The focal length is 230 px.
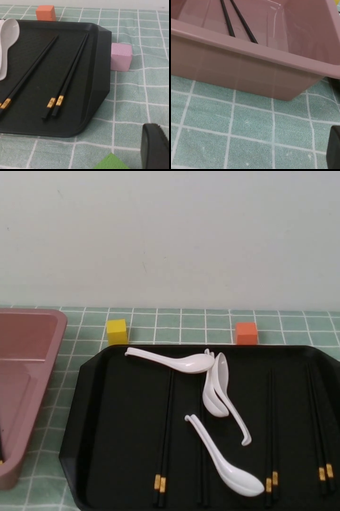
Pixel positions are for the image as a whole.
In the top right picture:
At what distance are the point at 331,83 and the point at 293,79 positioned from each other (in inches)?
4.68

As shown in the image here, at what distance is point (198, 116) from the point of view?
0.766 feet

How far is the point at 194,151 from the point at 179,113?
42 mm

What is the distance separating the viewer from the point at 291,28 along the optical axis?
0.383 m

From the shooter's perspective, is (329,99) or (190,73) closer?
(190,73)

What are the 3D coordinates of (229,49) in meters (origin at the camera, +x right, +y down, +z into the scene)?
(-0.021, -0.028, 0.189)

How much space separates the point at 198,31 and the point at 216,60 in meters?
0.041

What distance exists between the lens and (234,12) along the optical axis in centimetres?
38.0

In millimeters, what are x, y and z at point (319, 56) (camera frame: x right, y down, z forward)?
(76, -32, 277)

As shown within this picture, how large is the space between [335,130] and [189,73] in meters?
0.180

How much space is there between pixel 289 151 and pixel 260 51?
4.43 inches

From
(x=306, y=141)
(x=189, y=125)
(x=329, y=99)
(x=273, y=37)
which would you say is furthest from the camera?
(x=273, y=37)

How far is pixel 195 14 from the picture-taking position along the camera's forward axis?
34.1cm

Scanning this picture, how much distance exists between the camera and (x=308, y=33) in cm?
32.3

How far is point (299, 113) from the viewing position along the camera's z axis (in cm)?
28.0

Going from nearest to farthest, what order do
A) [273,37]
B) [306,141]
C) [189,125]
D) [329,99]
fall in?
[189,125] < [306,141] < [329,99] < [273,37]

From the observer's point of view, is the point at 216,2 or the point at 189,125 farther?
the point at 216,2

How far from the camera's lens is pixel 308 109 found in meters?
0.289

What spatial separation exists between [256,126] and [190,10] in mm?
205

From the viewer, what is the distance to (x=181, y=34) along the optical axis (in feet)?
0.589

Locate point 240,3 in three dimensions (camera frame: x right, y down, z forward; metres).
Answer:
(-0.025, -0.140, 0.404)

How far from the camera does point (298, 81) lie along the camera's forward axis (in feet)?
0.788

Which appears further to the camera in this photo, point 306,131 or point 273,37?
point 273,37
